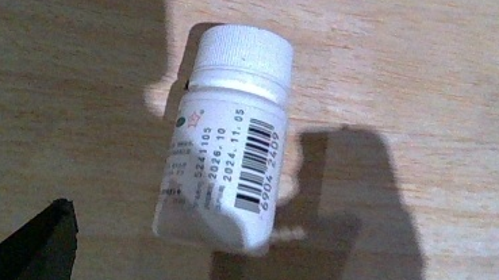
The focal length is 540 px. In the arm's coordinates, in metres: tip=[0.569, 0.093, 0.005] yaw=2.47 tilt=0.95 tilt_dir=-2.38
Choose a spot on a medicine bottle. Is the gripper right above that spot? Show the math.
Medicine bottle: pixel (227, 140)
Where the gripper would land: (257, 242)
Error right in the picture: about -0.009 m
Error up in the picture: about 0.022 m
Picture right, in the arm's axes = (cos(yaw), sin(yaw)) = (cos(2.47), sin(2.47)) = (-0.783, 0.622)
Picture up, in the arm's axes = (-sin(yaw), cos(yaw)) = (-0.622, -0.783)
Move = error right * picture right + error up * picture up = -0.009 * (-0.783, 0.622) + 0.022 * (-0.622, -0.783) = (-0.007, -0.023) m
New position = tip + move = (0.569, 0.093) + (-0.007, -0.023) = (0.562, 0.070) m
Distance to move = sqrt((-0.007)^2 + (-0.023)^2) = 0.024 m
Lined up (within 0.02 m)? 0.024 >= 0.02, so no
